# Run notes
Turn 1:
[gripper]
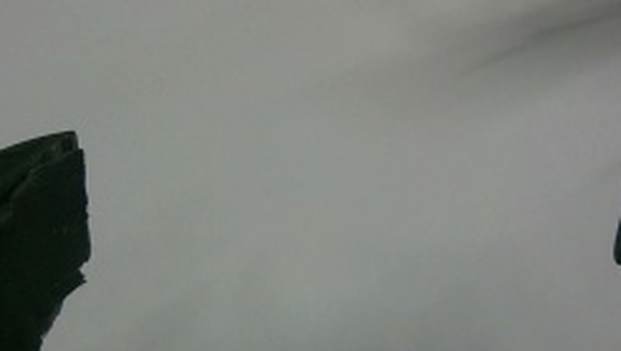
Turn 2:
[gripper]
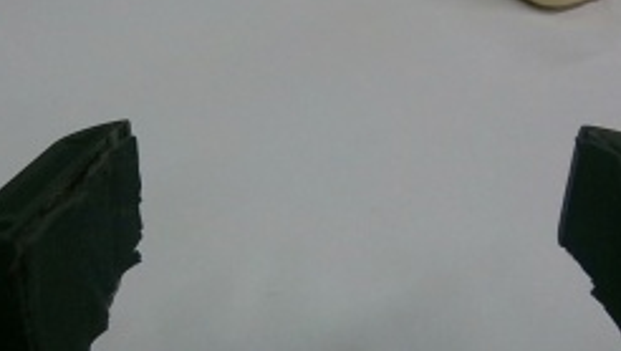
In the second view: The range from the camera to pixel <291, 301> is 21.5 centimetres.
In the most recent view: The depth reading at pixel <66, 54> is 31.8 centimetres.
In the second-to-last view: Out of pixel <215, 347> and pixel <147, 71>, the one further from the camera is pixel <147, 71>.
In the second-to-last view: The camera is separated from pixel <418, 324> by 21.2 centimetres.
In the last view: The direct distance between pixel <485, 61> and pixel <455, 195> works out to 12.3 centimetres.
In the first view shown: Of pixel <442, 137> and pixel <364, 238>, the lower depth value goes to pixel <364, 238>.
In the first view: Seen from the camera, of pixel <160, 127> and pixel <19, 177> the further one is pixel <160, 127>.
